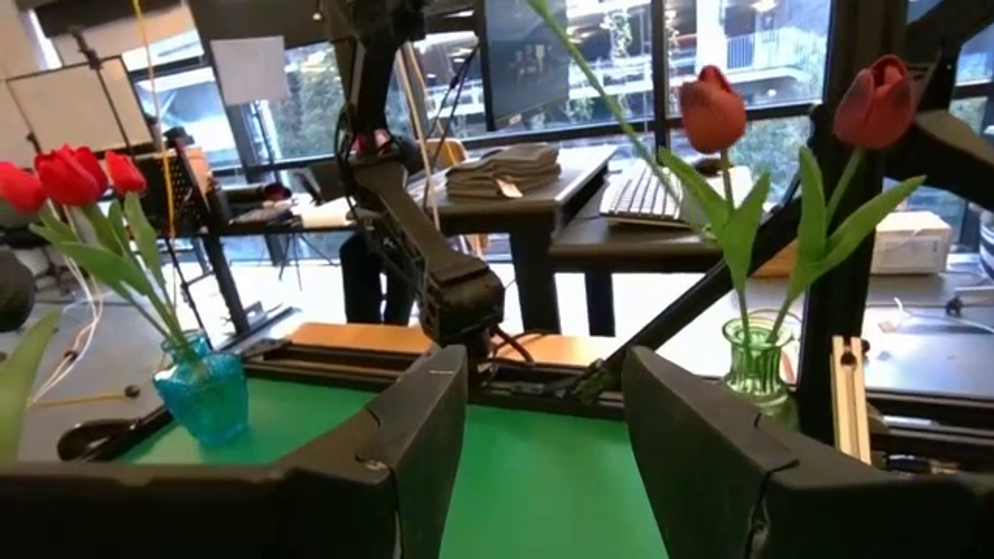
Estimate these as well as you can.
sideways and up-down gripper shift to the red tulip near 712,106: Right: 4 inches and up: 2 inches
fingertip advance needed to reach the red tulip near 712,106: 8 inches
